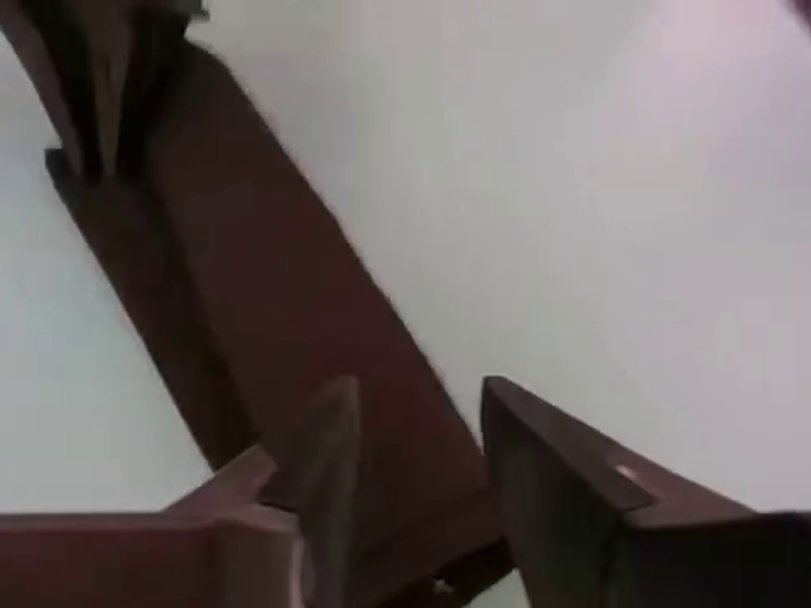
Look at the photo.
Q: left or right of the jaws: the towel at <279, 321>
A: Left
